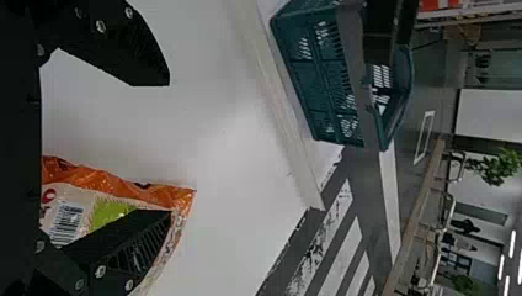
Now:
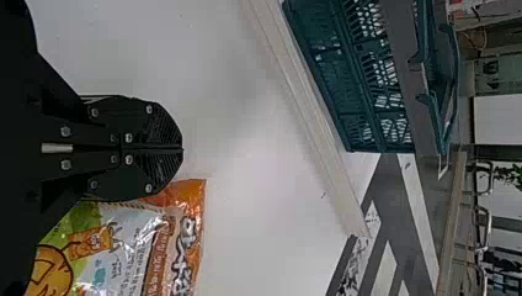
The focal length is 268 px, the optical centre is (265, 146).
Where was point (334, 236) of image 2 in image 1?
[294, 207]
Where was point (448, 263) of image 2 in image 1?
[410, 240]
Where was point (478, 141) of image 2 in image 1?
[458, 131]
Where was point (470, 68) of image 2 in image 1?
[463, 60]
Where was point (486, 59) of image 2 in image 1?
[479, 53]
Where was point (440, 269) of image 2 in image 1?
[401, 245]
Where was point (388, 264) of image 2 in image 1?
[354, 236]
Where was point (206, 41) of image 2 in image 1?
[206, 55]
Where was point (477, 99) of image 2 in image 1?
[464, 91]
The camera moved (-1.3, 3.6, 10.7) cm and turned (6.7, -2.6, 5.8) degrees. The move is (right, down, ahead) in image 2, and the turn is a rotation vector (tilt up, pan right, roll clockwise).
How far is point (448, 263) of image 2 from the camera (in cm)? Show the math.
Same point in image 1: (410, 240)
Lens distortion: small
With the camera's turn undone = (410, 240) rotated by (-6.7, 2.6, -5.8) degrees = (445, 263)
Disparity in x = 445 - 448 = -3 px, too small to triangulate
Depth by eye ≈ 548.8 cm
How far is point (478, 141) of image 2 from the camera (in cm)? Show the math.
Same point in image 1: (458, 131)
Lens distortion: small
With the camera's turn undone = (458, 131) rotated by (-6.7, 2.6, -5.8) degrees = (475, 142)
Disparity in x = 475 - 478 = -3 px, too small to triangulate
Depth by eye ≈ 900.1 cm
